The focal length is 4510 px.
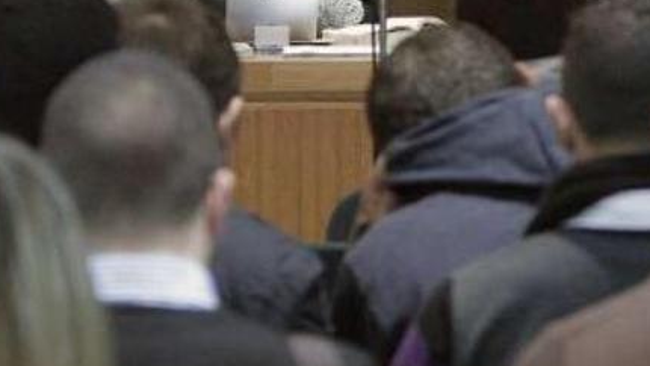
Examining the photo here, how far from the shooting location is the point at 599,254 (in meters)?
4.90

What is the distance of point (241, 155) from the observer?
30.2 feet

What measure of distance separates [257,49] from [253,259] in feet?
15.6

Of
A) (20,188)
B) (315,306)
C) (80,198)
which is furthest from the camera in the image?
(315,306)

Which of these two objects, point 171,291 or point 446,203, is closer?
point 171,291

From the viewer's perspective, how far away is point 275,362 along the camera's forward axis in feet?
13.7

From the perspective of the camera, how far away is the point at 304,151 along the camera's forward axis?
30.3ft

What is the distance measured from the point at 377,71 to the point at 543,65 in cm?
43

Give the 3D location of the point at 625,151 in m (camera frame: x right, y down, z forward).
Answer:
(0.34, -0.04, 5.17)

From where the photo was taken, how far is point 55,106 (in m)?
4.35

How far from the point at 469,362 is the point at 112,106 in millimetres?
845

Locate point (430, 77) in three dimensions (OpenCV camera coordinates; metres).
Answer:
(0.15, -0.15, 6.37)

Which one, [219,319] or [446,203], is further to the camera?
[446,203]

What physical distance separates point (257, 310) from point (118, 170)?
1.20 meters

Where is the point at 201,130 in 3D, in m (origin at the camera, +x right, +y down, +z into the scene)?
(-0.12, -0.05, 4.31)

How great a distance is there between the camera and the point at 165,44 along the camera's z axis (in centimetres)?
591

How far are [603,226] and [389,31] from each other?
520 centimetres

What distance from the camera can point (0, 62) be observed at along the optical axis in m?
5.25

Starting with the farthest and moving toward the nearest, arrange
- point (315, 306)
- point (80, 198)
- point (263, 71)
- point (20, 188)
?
point (263, 71) > point (315, 306) > point (80, 198) > point (20, 188)

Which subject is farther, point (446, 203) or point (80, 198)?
point (446, 203)

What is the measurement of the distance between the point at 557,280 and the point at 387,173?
117 centimetres

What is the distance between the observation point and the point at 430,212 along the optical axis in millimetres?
5802

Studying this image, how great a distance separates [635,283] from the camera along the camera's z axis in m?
4.86
